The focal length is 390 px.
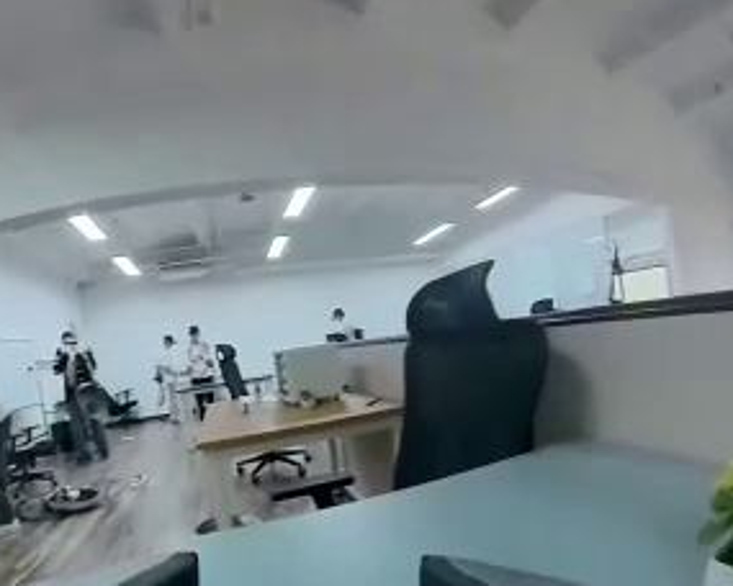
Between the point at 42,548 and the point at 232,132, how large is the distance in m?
2.952

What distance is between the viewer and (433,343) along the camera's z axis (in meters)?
1.040

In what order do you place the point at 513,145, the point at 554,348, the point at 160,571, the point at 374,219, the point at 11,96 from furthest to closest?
the point at 374,219
the point at 513,145
the point at 11,96
the point at 554,348
the point at 160,571

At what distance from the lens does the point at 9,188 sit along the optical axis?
1846 millimetres

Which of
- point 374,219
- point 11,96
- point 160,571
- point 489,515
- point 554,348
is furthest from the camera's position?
point 374,219

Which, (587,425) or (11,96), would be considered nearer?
(587,425)

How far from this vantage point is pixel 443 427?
91.8 cm

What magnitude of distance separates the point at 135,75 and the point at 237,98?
2.370 feet

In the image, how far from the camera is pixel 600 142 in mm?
3899

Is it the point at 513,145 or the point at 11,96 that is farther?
the point at 513,145

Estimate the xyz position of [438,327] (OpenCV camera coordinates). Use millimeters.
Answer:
(185, 86, 999)

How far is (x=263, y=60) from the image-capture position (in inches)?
103.40

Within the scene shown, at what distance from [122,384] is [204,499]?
10.781 ft

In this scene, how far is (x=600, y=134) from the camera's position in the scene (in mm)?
3898

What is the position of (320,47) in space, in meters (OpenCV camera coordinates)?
(-0.297, -1.878, 2.803)

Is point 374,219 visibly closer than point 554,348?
No

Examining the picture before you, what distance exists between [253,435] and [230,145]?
201.0 cm

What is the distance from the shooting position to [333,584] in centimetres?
34.2

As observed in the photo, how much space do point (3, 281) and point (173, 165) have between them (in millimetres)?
3164

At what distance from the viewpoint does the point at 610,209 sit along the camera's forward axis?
16.101 ft

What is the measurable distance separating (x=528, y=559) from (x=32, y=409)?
502.3cm

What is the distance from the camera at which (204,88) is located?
2.439 meters

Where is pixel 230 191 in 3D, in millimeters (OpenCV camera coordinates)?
(-900, -712, 2545)
